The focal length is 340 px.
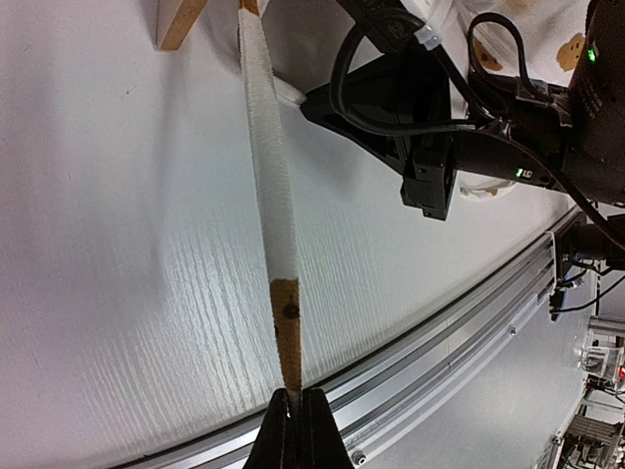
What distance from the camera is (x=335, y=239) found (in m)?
0.23

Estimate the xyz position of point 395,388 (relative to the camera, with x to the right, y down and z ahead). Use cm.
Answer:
(6.9, 12.7, 25.7)

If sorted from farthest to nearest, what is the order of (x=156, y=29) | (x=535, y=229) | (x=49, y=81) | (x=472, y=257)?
(x=535, y=229) > (x=472, y=257) > (x=156, y=29) > (x=49, y=81)

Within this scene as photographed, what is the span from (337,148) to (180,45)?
0.13m

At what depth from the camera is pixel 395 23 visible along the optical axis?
4.29 inches

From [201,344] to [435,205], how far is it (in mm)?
155

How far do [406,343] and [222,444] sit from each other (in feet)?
0.53

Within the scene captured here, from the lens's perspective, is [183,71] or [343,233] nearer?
[183,71]

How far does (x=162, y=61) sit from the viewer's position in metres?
0.17

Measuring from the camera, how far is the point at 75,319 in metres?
0.15

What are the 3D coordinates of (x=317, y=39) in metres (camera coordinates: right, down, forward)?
(0.004, -0.146, 0.226)

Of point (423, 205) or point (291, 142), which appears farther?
point (291, 142)

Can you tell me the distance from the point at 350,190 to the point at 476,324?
205mm

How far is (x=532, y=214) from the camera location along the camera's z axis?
0.41 m

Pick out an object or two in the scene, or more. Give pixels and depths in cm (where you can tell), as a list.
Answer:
- metal rail (463, 325): 30.3 cm
- white quilt tie (269, 176)

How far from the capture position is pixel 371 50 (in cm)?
25.6

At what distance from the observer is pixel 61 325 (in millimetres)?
144

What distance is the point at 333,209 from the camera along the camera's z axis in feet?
0.77
